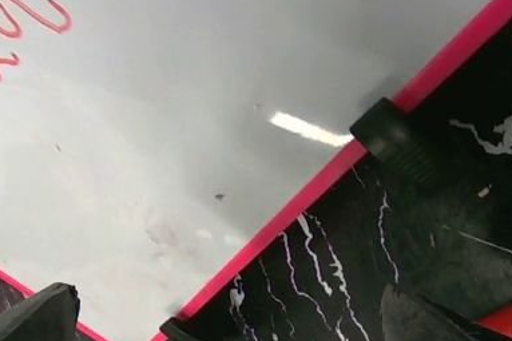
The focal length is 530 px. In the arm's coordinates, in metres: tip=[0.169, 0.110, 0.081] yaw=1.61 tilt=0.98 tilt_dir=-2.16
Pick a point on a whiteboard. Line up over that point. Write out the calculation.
Whiteboard: at (94, 92)
Spot straight below the gripper: (383, 240)
Offset right in the picture ≈ -0.068 m
Offset up in the picture ≈ 0.054 m
Picture right, in the arm's axes = (cos(yaw), sin(yaw)) = (cos(1.61), sin(1.61)) = (-0.039, 0.999)
Picture up, in the arm's axes = (-sin(yaw), cos(yaw)) = (-0.999, -0.039)
Move = offset right * picture right + offset up * picture up = -0.068 * (-0.039, 0.999) + 0.054 * (-0.999, -0.039) = (-0.051, -0.070) m
New position = tip + move = (0.169, 0.110) + (-0.051, -0.070) = (0.118, 0.040) m
Distance to move = sqrt((-0.051)^2 + (-0.070)^2) = 0.087 m
Lined up before moving (within 0.02 m)? 0.087 >= 0.02, so no
